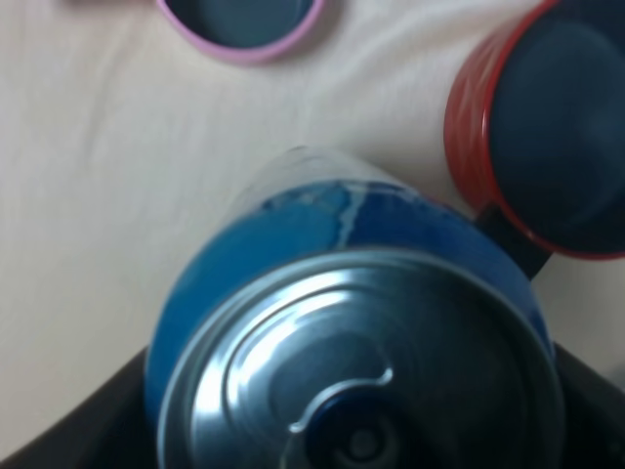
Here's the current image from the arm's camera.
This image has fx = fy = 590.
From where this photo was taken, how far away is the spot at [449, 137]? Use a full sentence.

From where the picture was taken, the spot at [449, 137] is about 0.358 m away.

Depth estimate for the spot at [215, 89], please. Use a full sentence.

The spot at [215, 89] has a depth from the camera of 0.355 m.

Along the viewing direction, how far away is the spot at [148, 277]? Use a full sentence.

The spot at [148, 277] appears at a camera distance of 0.364 m.

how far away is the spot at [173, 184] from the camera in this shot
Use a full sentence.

The distance from the camera to the spot at [173, 184] is 0.359 m.

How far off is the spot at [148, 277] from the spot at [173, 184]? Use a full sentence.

Between the spot at [173, 184] and the spot at [148, 277], the distance is 0.059 m.

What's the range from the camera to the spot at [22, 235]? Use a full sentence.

The spot at [22, 235] has a depth from the camera of 0.351 m.

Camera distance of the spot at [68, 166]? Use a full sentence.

The picture puts the spot at [68, 166] at a depth of 0.349 m.

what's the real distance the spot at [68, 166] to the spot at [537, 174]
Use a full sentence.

Taking depth into account, the spot at [68, 166] and the spot at [537, 174] are 0.289 m apart.

